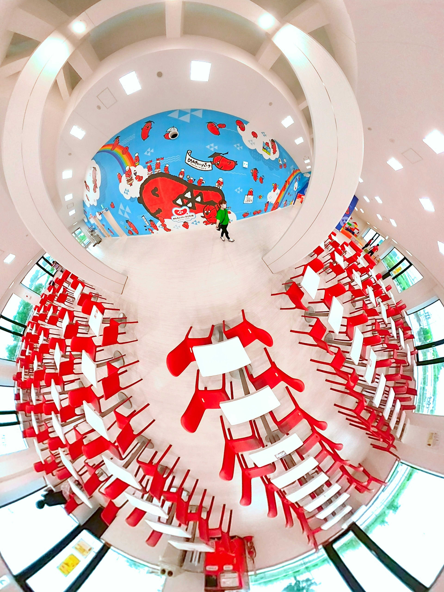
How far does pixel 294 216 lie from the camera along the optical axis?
5867 millimetres

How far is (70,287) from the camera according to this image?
6395 mm

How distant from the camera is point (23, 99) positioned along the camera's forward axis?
313 centimetres

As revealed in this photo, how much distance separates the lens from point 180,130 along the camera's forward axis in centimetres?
460

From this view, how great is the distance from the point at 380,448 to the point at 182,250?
482 cm

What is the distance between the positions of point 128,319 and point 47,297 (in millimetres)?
3346

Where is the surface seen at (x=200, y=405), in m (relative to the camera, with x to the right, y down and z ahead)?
(-0.24, 1.24, 3.15)

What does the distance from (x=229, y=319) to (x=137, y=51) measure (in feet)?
11.9

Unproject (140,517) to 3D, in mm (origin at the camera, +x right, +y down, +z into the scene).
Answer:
(-1166, 3162, 3977)

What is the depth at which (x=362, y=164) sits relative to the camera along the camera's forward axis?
13.7ft

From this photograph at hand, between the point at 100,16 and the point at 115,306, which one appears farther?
the point at 115,306

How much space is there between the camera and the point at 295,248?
4137mm

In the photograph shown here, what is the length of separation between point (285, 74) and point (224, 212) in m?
2.09

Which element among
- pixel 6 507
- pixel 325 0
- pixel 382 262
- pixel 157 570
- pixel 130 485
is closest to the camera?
pixel 325 0

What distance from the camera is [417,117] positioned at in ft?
11.0

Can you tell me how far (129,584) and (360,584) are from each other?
361 cm

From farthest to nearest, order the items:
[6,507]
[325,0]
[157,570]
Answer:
[6,507] → [157,570] → [325,0]

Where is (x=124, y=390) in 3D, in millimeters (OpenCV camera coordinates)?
(-1601, 1550, 4574)

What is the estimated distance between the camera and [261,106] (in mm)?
4363

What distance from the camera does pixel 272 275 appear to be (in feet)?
14.9

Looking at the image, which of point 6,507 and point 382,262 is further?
point 382,262

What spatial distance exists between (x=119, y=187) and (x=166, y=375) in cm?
355

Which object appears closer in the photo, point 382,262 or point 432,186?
point 432,186
